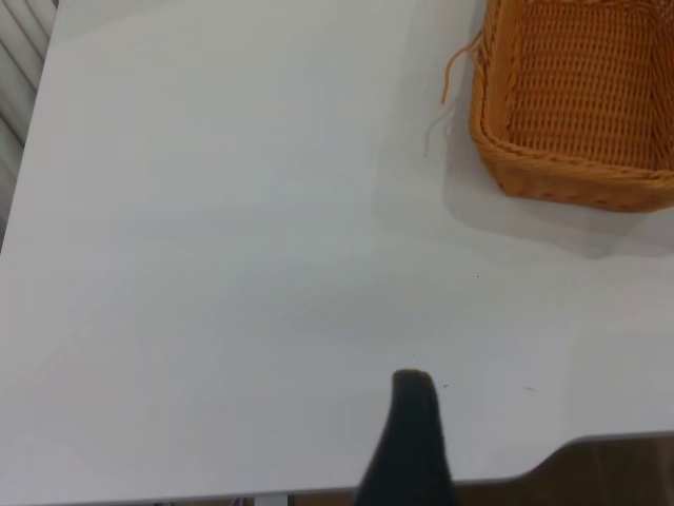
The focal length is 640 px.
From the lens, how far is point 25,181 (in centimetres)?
57.4

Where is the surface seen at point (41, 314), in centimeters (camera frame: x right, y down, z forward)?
(-23.7, 4.2, 51.0)

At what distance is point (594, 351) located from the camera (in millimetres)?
475

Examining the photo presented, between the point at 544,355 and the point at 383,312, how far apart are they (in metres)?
0.122

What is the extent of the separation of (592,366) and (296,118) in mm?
330

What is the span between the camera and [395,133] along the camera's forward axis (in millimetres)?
582

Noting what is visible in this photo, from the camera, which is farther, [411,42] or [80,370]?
[411,42]

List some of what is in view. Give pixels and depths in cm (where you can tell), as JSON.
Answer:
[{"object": "loose tan strand", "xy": [448, 69]}, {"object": "brown basket", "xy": [579, 105], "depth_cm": 56.9}]

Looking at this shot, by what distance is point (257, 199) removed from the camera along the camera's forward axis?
554 mm

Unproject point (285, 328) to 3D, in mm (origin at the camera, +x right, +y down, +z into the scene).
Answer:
(-45, 52, 496)

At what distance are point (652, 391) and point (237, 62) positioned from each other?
462 millimetres

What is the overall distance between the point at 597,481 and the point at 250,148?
77.8cm

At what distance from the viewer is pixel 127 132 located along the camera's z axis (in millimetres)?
595

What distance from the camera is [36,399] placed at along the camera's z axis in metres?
0.478

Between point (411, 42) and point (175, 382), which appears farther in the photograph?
point (411, 42)

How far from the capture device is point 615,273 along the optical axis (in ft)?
1.657

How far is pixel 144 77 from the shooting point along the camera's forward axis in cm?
62.6
